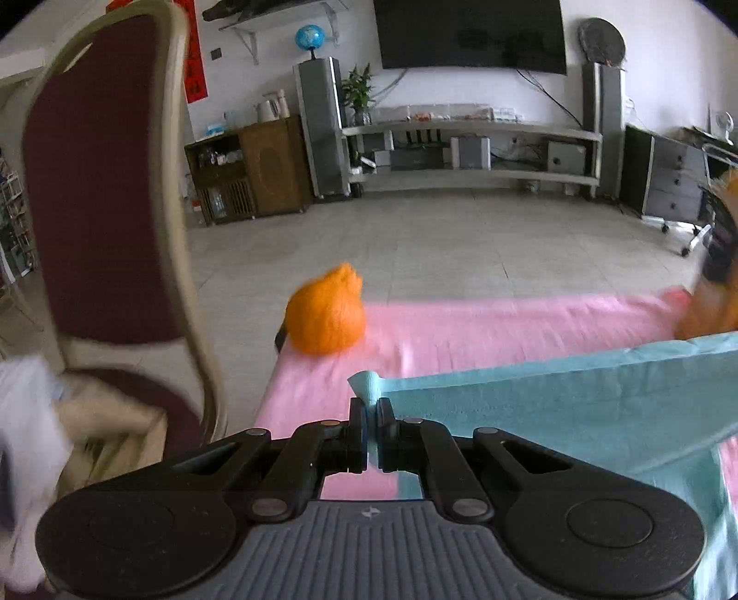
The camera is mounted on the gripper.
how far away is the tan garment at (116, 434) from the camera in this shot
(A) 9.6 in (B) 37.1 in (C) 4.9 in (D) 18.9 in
A
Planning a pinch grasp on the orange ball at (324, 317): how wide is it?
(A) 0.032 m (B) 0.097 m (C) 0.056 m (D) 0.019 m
B
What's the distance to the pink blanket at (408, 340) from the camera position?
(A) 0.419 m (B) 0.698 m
A
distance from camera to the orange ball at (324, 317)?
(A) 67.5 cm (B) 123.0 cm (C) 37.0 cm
C
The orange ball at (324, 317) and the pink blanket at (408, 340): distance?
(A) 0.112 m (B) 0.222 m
A
